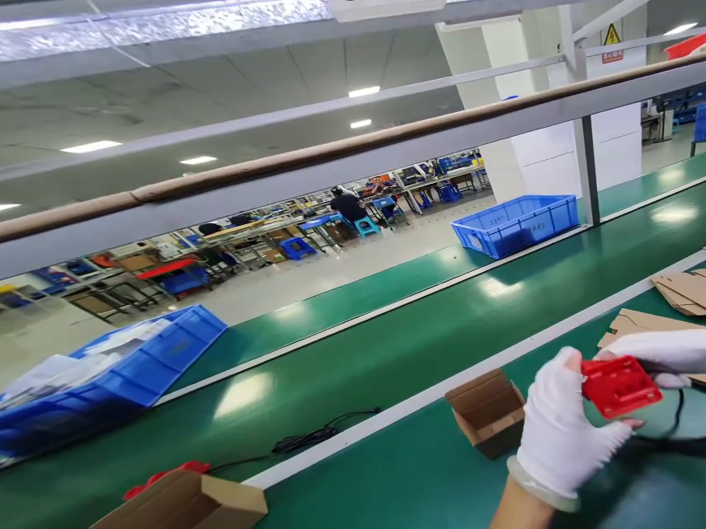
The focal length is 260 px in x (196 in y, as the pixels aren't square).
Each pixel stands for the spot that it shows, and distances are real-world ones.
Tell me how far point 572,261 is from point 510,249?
0.32 m

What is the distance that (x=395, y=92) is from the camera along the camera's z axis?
62.9 centimetres

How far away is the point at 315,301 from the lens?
1418mm

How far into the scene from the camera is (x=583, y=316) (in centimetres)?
44.9

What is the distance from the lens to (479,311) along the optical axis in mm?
687

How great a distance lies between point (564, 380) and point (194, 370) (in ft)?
4.15

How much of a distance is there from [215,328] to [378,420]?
115.1 centimetres

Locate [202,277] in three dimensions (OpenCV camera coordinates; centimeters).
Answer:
(-363.9, 46.5, 942.5)

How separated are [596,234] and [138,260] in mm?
10361

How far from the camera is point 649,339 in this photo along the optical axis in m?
0.18

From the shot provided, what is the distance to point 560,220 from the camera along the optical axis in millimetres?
835

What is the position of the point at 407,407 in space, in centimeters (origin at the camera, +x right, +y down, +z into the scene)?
(10.1, 37.5, 52.3)

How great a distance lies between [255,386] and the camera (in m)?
0.92

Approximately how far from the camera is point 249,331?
1.40 metres

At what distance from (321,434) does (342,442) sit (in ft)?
0.18

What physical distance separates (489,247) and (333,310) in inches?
28.83

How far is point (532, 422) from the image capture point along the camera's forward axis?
8.59 inches

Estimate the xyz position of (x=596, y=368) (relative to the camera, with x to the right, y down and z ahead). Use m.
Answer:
(0.232, 0.146, 0.193)
